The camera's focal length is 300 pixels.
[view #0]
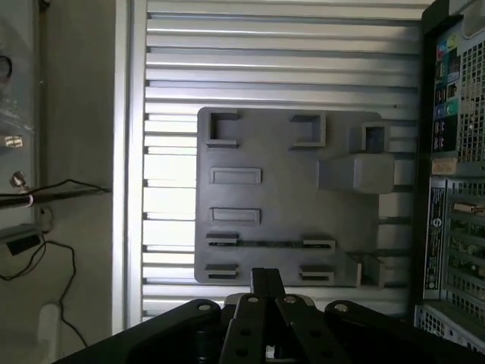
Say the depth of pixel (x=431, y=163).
33.8 cm
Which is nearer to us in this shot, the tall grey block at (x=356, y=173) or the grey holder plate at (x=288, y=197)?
the tall grey block
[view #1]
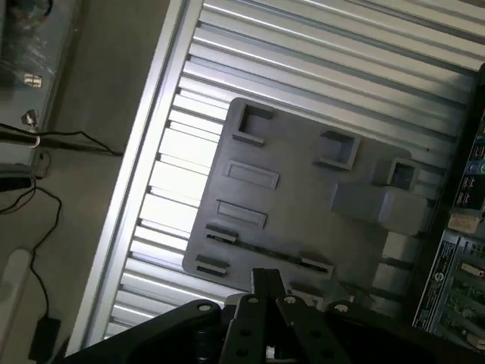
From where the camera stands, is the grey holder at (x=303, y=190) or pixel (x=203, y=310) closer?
pixel (x=203, y=310)
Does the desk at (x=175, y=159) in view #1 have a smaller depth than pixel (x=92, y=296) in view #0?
yes
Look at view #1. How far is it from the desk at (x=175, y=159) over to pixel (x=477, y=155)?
33.1 cm
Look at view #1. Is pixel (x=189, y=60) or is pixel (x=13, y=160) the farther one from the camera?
pixel (x=13, y=160)
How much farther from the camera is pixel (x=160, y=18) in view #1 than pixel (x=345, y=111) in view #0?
80.1 cm
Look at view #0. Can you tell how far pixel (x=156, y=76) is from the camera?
35.7 cm
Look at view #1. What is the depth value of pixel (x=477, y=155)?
31.6 cm
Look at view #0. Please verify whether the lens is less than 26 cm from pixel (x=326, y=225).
no
